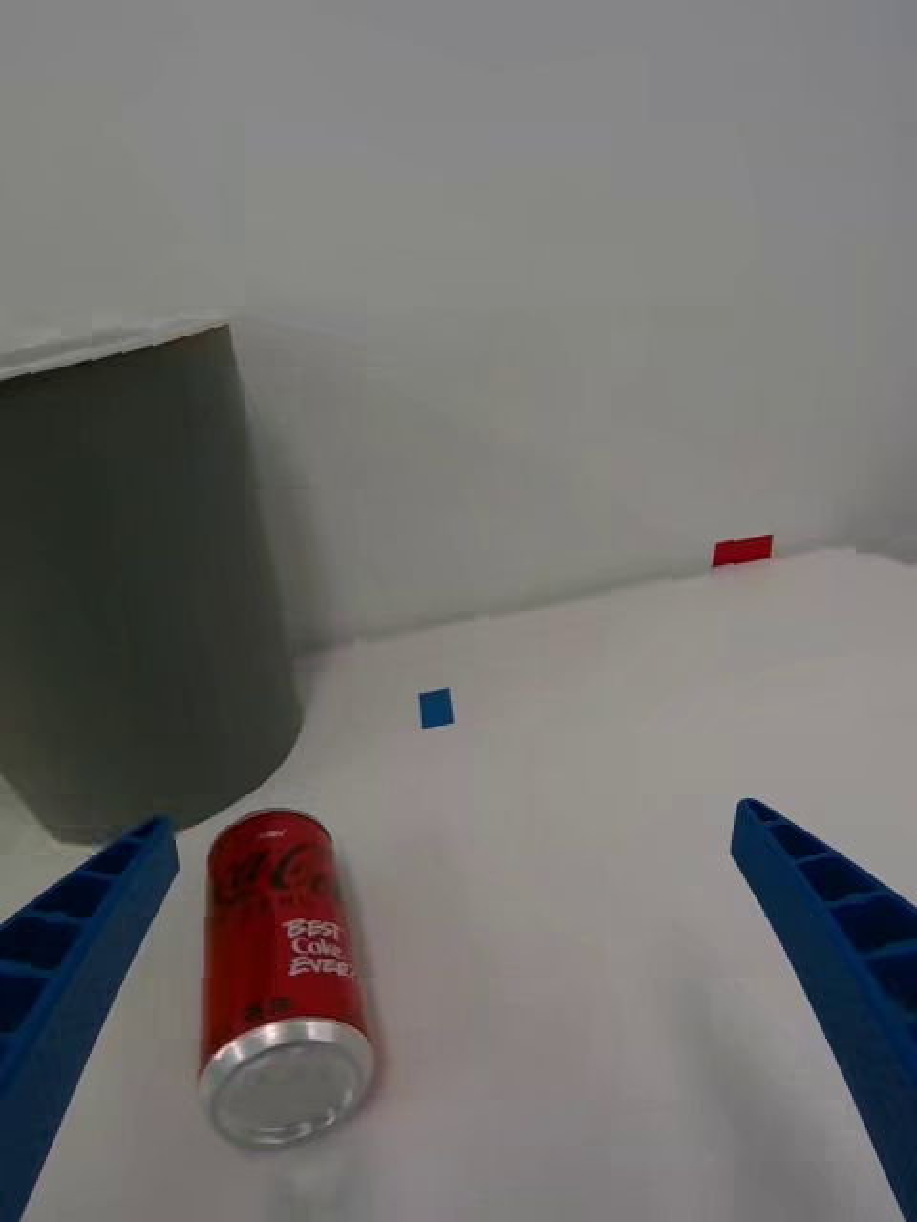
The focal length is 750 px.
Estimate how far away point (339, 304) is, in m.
0.443
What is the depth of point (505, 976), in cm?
27.8
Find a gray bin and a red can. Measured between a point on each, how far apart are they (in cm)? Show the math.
Gray bin: at (142, 631), depth ≈ 33.8 cm
Red can: at (285, 1024), depth ≈ 21.7 cm
Gap in the image plane ≈ 14.5 cm
Depth gap = 33.8 - 21.7 = 12.1 cm
Straight-line distance = sqrt(gap in the image plane^2 + depth gap^2) = sqrt(14.5^2 + 12.1^2) = 18.9 cm
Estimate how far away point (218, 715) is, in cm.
37.8
